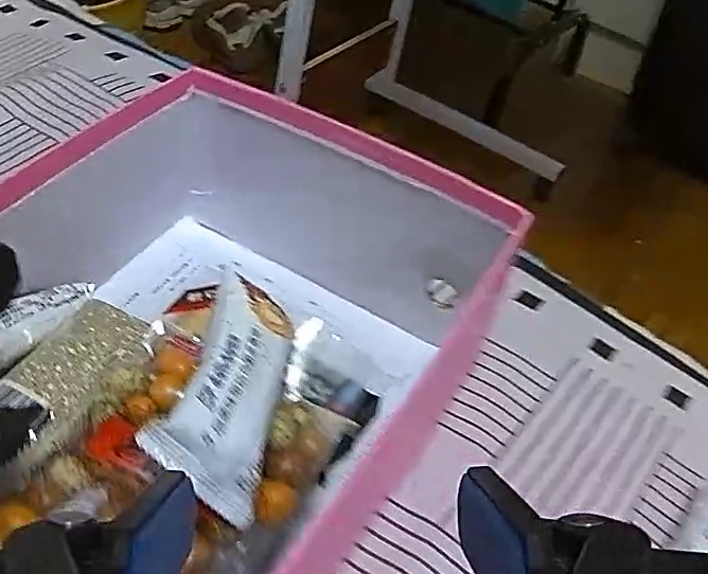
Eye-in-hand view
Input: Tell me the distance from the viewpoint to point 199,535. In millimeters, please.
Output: 255
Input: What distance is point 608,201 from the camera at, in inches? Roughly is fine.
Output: 54
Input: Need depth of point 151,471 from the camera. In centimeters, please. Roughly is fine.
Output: 26
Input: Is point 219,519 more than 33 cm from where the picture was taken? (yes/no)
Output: No.
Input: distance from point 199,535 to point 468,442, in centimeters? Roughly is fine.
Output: 18
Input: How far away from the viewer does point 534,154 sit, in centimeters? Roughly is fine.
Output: 131
